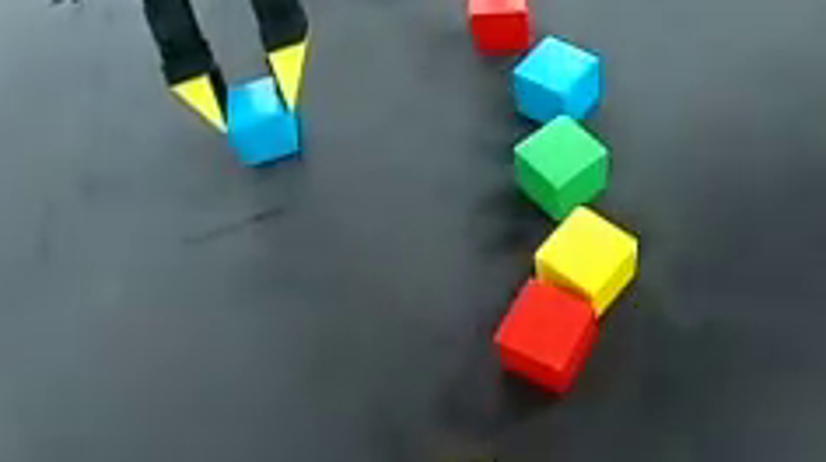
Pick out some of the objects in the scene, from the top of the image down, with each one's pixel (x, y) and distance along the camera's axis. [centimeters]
1. green cube: [561, 166]; 31.2 cm
2. yellow cube: [589, 257]; 29.2 cm
3. red cube: [547, 334]; 28.2 cm

